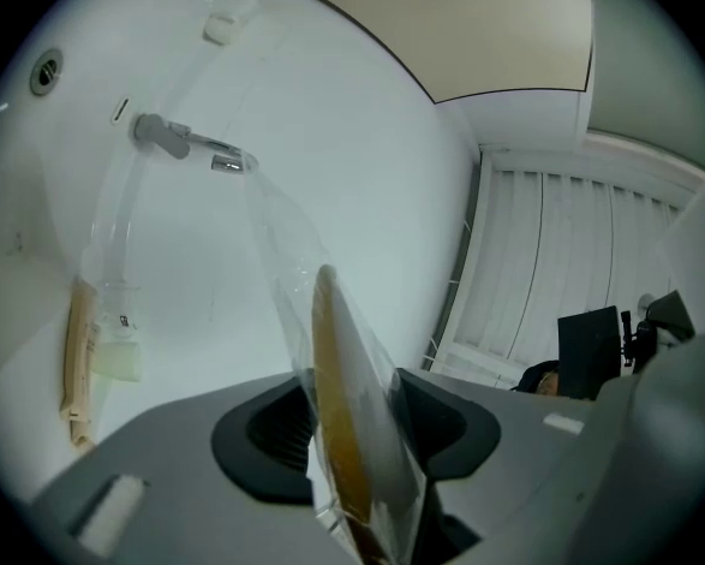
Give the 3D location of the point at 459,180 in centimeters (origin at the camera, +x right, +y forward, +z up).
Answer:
(83.7, 118.9, 80.7)

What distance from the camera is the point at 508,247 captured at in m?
1.243

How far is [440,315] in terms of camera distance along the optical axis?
150.7 cm

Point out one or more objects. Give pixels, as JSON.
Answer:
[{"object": "clear plastic bag", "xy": [282, 238]}, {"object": "plastic-wrapped sole", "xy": [340, 386]}]

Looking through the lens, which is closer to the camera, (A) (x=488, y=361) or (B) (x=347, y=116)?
(B) (x=347, y=116)

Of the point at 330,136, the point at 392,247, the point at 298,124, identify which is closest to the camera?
the point at 298,124

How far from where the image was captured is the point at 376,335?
876 mm

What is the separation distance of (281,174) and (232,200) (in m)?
0.142

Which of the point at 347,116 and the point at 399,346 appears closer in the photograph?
the point at 347,116

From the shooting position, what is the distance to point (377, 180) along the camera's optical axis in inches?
25.29

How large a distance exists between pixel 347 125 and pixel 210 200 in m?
0.480

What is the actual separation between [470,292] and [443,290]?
26.3 centimetres

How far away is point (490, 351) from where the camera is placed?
1.246 meters

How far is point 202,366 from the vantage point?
14.74 inches

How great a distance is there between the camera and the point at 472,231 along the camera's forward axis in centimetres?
135.6

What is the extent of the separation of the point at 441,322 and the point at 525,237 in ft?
3.524

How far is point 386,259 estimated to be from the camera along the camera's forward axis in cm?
78.3

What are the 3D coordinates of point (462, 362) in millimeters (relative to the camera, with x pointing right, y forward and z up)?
(947, 1330, -691)
